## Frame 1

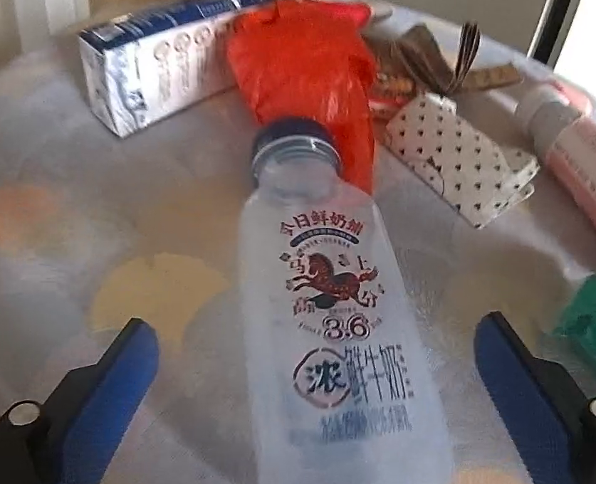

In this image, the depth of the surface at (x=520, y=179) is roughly 20.6 centimeters.
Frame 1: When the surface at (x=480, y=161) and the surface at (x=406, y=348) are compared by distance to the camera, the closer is the surface at (x=406, y=348).
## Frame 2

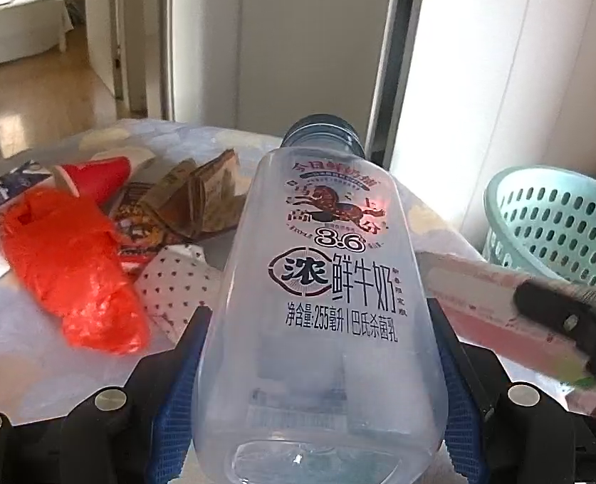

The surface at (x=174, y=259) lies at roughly 28.0 centimeters from the camera.
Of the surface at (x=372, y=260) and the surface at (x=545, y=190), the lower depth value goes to the surface at (x=372, y=260).
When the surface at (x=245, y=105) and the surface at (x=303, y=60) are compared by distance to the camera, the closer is the surface at (x=303, y=60).
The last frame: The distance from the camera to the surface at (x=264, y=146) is 42.9 centimeters.
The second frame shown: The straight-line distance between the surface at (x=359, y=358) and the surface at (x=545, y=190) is 52.7 centimeters.
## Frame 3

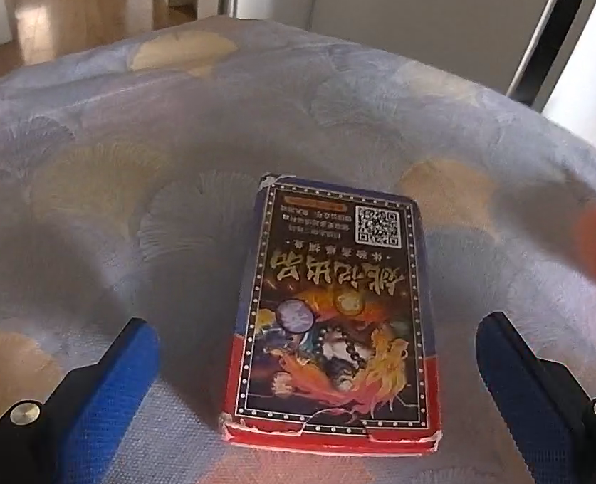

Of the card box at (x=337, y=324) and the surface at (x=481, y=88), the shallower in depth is the card box at (x=337, y=324).
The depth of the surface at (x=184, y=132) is 17.6 centimeters.
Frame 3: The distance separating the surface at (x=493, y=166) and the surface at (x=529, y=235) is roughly 4.1 centimeters.
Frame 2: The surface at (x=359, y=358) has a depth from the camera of 8.8 centimeters.
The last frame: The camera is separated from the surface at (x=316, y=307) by 12.0 centimeters.
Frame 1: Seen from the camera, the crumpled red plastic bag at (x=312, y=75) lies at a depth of 19.5 centimeters.
